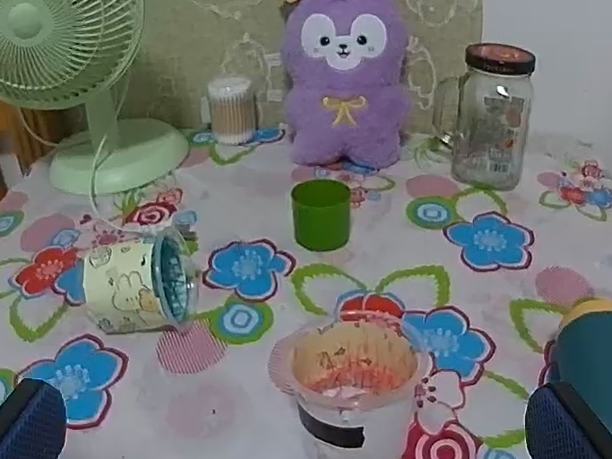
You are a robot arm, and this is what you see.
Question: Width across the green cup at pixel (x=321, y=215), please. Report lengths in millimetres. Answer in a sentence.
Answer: A gripper closing on the green cup at pixel (x=321, y=215) needs an opening of about 50 millimetres.

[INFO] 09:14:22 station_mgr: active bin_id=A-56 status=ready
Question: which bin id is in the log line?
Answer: A-56

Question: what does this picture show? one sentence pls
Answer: A gripper's view of a flower-patterned tabletop with a fan, a purple plush toy, a glass jar and several cups on it.

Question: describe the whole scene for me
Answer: A table with a bright floral cloth holds a mix of household items, seen from a gripper camera with dark fingertips at both lower corners. A light green fan, a tub of cotton swabs, a purple plush toy and a glass jar with a handle stand along the back. Nearer are a small green cup, a patterned cup on its side, an open-topped cup at the front and part of a teal object at the right edge.

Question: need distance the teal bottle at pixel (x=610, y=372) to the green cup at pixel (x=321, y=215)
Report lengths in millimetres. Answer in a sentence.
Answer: The vector from the teal bottle at pixel (x=610, y=372) to the green cup at pixel (x=321, y=215) has a length of 262 millimetres.

